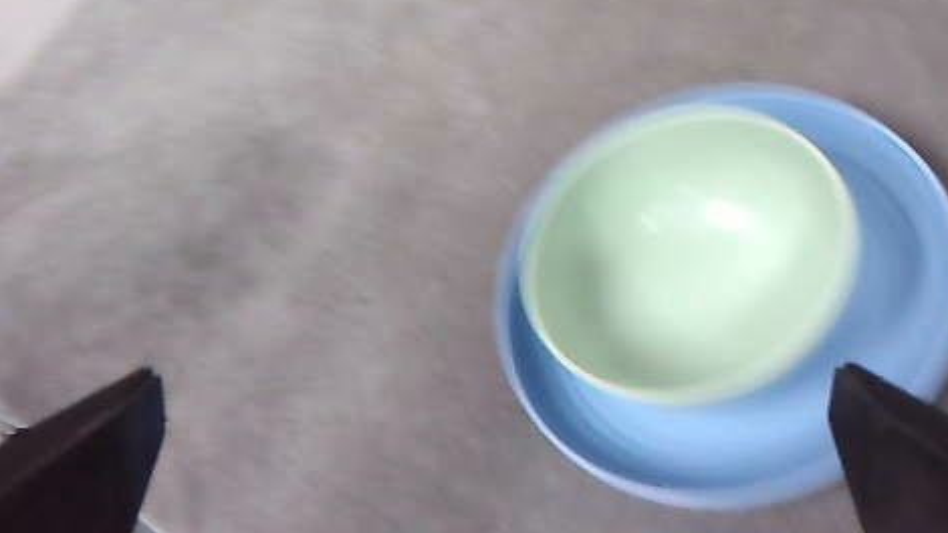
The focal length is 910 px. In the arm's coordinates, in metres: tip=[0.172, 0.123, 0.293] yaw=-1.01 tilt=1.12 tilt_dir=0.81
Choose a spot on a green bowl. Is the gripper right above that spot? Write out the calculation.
Green bowl: pixel (688, 249)
Going straight down, the gripper lands: below the image
Error right in the image ≈ -0.027 m
Error up in the image ≈ 0.190 m
Image right, in the arm's axes = (cos(yaw), sin(yaw)) = (cos(-1.01), sin(-1.01)) = (0.532, -0.847)
Image up, in the arm's axes = (-sin(yaw), cos(yaw)) = (0.847, 0.532)
Move = error right · image right + error up · image up = -0.027 · (0.532, -0.847) + 0.190 · (0.847, 0.532) = (0.147, 0.124) m
Goal = tip + move = (0.172, 0.123) + (0.147, 0.124) = (0.319, 0.247) m
Length of the move = √(0.147² + 0.124²) = 0.192 m
Lined up (within 0.02 m)? 0.192 ≥ 0.02, so no
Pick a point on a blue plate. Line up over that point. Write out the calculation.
Blue plate: pixel (751, 451)
Going straight down, the gripper lands: below the image
Error right in the image ≈ -0.016 m
Error up in the image ≈ 0.093 m
Image right, in the arm's axes = (cos(yaw), sin(yaw)) = (cos(-1.01), sin(-1.01)) = (0.532, -0.847)
Image up, in the arm's axes = (-sin(yaw), cos(yaw)) = (0.847, 0.532)
Move = error right · image right + error up · image up = -0.016 · (0.532, -0.847) + 0.093 · (0.847, 0.532) = (0.070, 0.063) m
Goal = tip + move = (0.172, 0.123) + (0.070, 0.063) = (0.242, 0.186) m
Length of the move = √(0.070² + 0.063²) = 0.094 m
Already lined up (within 0.02 m)? 0.094 ≥ 0.02, so no
